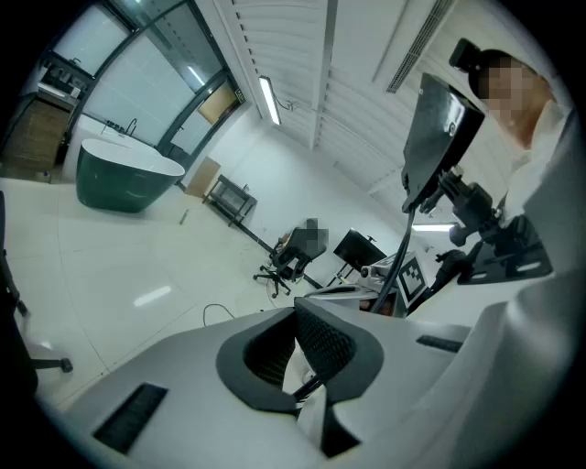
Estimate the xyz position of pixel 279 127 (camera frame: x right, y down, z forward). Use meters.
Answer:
(-0.387, -2.797, 3.197)

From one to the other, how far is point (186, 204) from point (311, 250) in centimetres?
246.8

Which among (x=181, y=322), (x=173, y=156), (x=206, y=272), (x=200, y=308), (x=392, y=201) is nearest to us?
(x=181, y=322)

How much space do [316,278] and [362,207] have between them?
2096 millimetres

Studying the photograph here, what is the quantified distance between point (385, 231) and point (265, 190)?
3.232 m

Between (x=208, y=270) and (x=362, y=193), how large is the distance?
11.413 ft

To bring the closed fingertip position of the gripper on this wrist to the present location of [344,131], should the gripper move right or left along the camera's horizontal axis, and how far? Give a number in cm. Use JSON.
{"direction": "right", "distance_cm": 92.1}

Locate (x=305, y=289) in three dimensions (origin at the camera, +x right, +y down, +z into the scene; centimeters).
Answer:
(23.2, 120.5, 271.8)

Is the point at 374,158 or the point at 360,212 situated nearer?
the point at 374,158

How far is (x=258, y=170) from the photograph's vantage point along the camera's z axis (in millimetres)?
3279

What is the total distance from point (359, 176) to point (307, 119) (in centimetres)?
179.8

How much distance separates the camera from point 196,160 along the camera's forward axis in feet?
8.420

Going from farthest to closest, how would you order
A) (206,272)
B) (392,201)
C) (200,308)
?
(392,201), (206,272), (200,308)

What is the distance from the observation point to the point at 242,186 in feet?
10.910

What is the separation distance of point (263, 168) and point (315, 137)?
1.452 metres

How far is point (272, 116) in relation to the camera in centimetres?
232.7

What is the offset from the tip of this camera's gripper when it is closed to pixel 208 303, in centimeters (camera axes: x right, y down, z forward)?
(-76.6, 58.5, 91.7)

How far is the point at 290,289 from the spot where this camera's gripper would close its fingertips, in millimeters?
2430

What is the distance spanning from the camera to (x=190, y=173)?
2.583 metres

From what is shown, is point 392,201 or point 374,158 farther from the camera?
point 392,201

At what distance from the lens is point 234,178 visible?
10.910ft

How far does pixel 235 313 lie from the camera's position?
1.153 m

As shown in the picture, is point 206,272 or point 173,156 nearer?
point 206,272

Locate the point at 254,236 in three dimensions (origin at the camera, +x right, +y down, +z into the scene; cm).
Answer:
(-99.6, 12.9, 336.2)

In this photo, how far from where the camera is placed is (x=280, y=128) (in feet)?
10.486

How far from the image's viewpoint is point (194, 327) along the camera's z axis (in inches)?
29.49

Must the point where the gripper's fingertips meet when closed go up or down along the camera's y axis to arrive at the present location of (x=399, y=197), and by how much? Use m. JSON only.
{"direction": "up", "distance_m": 0.802}
